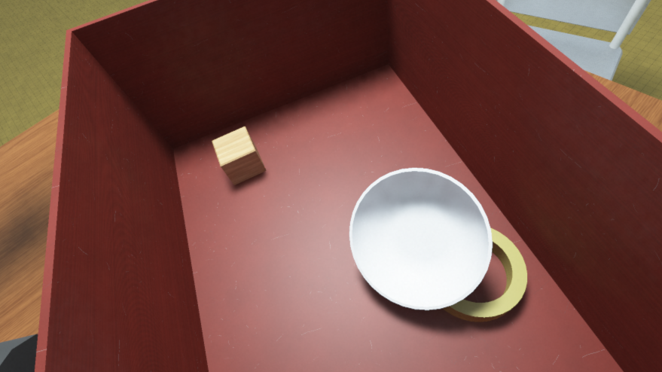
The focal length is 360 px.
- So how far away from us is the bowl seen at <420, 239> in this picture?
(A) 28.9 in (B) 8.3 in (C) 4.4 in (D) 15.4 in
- D
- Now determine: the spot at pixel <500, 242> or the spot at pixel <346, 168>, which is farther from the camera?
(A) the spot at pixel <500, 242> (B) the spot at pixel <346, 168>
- B
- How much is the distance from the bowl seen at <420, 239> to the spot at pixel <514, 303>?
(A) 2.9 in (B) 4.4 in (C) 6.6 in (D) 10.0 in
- B
